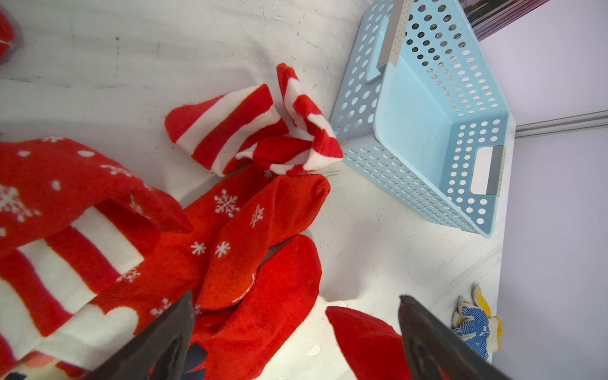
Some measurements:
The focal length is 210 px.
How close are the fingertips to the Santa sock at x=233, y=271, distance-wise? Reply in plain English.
Distance from the fingertips to the Santa sock at x=233, y=271: 71 millimetres.
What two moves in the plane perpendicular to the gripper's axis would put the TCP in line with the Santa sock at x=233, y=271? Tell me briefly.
Move 46 millimetres left and 28 millimetres down.
